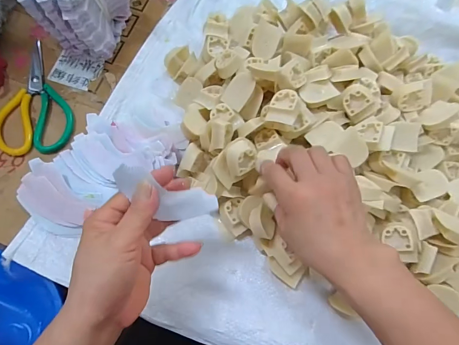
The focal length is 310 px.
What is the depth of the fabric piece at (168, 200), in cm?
28.2
